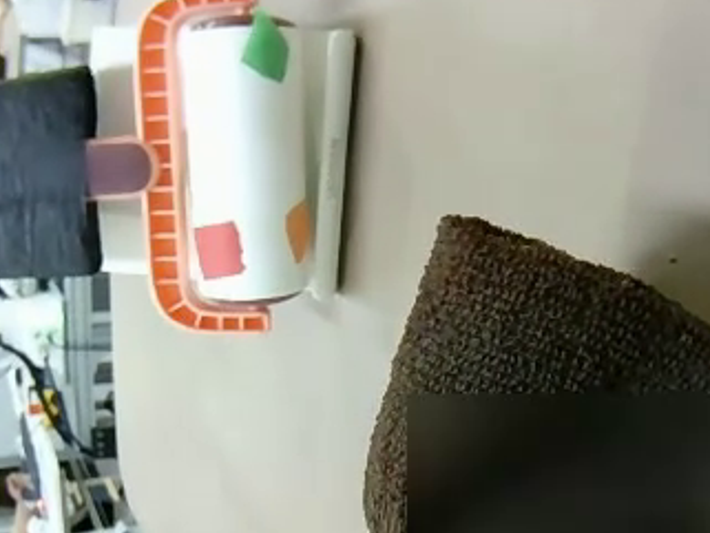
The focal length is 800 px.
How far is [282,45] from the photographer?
0.293 metres

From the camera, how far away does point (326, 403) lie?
0.349 meters

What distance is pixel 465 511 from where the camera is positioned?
0.111 metres

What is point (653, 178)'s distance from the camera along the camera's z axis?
0.610 feet

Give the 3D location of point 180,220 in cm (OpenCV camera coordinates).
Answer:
(-6.8, -1.9, 31.2)

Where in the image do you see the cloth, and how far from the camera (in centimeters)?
(576, 381), 11.9 centimeters

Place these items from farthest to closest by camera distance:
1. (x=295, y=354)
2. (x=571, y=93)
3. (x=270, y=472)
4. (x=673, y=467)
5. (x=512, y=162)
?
1. (x=270, y=472)
2. (x=295, y=354)
3. (x=512, y=162)
4. (x=571, y=93)
5. (x=673, y=467)

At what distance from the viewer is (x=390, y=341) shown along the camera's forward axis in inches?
11.81

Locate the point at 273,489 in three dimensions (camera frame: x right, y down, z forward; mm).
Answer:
(-44, 116, 411)

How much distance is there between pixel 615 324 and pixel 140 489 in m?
0.666

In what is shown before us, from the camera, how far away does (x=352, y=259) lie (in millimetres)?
324

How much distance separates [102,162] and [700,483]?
0.865 ft

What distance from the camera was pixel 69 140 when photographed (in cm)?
31.2

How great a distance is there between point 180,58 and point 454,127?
0.361 feet

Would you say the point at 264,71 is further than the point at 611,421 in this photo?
Yes

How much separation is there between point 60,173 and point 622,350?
0.259 m

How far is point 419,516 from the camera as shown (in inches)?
4.40

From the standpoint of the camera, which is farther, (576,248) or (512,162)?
(512,162)

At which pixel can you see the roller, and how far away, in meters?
(237, 158), 0.295 meters
